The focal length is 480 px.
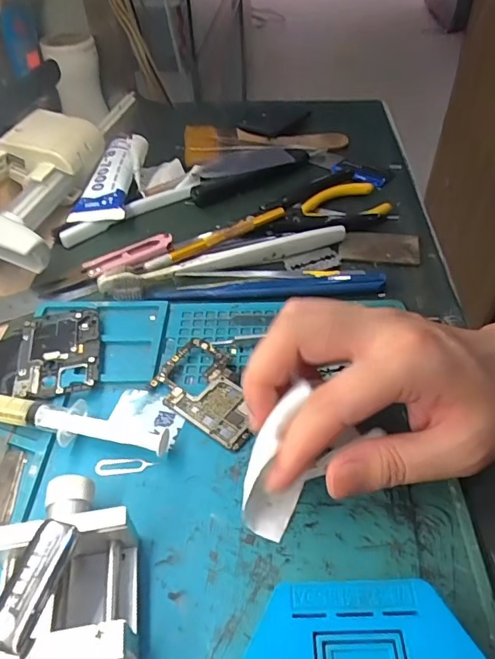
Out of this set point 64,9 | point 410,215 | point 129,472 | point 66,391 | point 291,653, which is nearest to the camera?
point 291,653

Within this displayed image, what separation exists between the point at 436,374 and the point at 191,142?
0.368 metres

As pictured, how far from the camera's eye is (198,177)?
42.3 centimetres

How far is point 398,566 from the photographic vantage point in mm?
207

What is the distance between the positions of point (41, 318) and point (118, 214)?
11.3 cm

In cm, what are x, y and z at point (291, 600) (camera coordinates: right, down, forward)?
(1.6, 10.2, 18.1)

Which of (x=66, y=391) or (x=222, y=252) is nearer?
(x=66, y=391)

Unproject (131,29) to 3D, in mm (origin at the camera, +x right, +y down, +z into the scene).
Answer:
(-118, -306, 501)

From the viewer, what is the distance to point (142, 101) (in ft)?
1.976

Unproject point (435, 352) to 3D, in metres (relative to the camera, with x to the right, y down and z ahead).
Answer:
(0.077, 0.009, 0.197)

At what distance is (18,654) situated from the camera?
162 mm

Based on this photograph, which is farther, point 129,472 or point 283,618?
point 129,472

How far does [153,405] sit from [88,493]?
0.067 m

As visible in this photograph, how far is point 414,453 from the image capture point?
0.199 metres

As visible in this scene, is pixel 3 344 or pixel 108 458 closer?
pixel 108 458

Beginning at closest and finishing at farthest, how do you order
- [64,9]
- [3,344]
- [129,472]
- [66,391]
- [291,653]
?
[291,653]
[129,472]
[66,391]
[3,344]
[64,9]

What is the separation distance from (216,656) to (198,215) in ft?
1.082

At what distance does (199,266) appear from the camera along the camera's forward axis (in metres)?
0.346

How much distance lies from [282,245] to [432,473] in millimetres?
203

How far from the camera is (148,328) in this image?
313 millimetres

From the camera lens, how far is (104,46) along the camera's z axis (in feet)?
1.773

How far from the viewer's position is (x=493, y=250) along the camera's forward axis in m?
0.874

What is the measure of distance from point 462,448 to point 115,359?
0.199 meters
